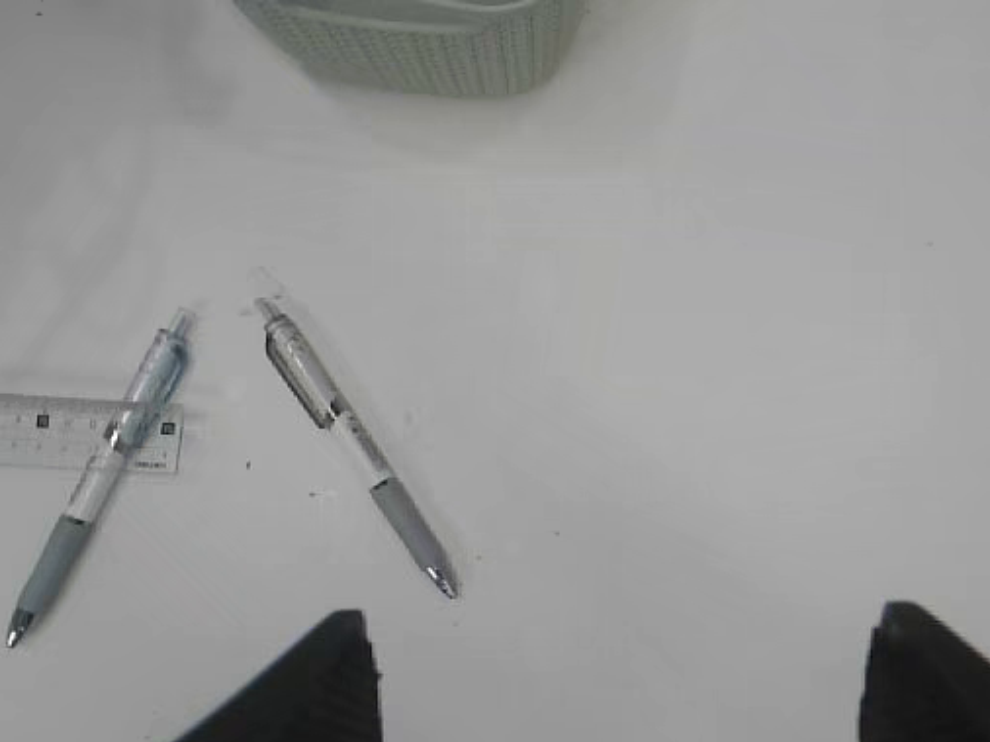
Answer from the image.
Does the blue-grey pen @ [155, 382] come after or before the image centre in a right-to-left scan?
a) before b) after
b
For a grab at the centre of this view, which way should the robot correct to get the blue-grey pen @ [155, 382], right or left?
a) right b) left
b
Was the camera aimed too far left to have the grey pen @ [290, 351] centred?
a) no b) yes
a
